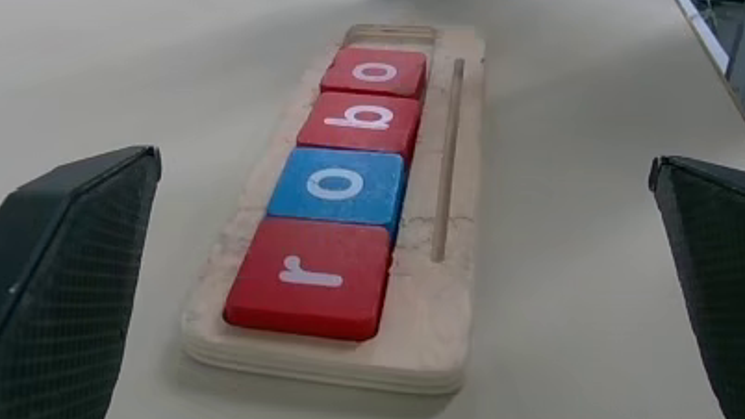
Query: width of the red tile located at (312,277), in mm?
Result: ~29 mm
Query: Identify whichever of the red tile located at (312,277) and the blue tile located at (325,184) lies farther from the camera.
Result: the blue tile
